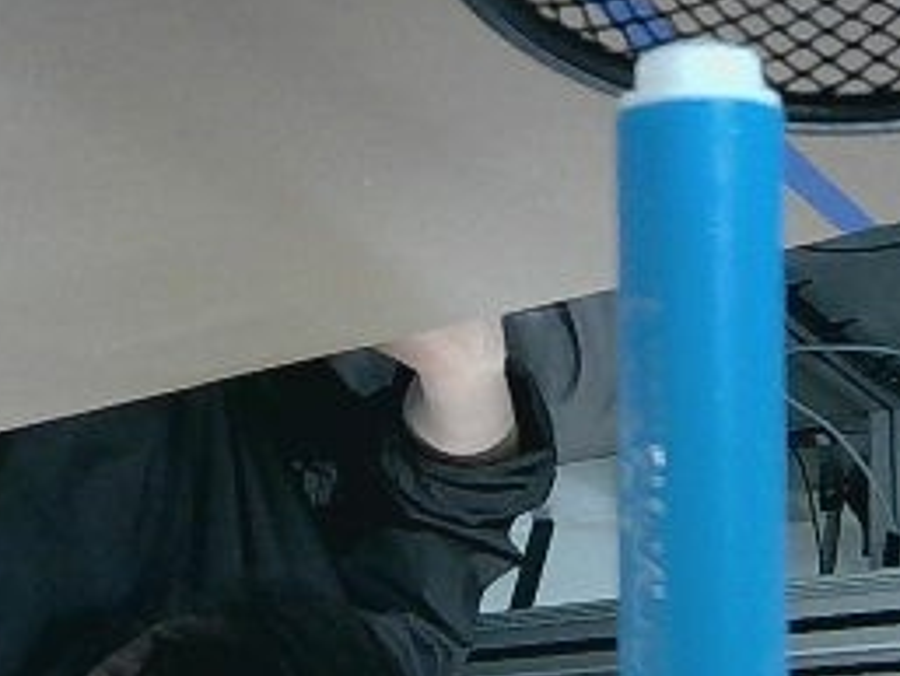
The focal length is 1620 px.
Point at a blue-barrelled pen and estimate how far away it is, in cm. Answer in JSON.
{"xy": [702, 555], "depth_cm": 12.7}
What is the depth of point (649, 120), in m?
0.128
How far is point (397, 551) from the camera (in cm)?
109.2
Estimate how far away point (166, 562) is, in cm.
100.2
